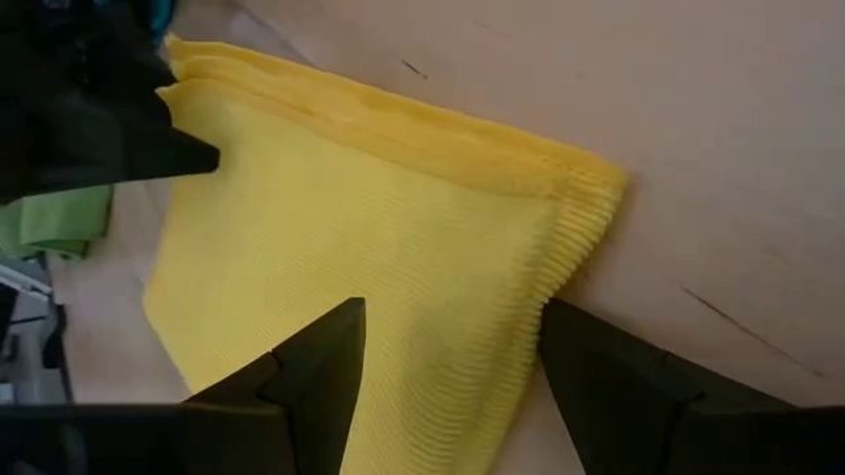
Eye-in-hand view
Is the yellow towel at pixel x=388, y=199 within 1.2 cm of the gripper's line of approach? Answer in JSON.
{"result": false}
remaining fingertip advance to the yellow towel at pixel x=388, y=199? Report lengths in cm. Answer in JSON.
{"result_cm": 2.9}
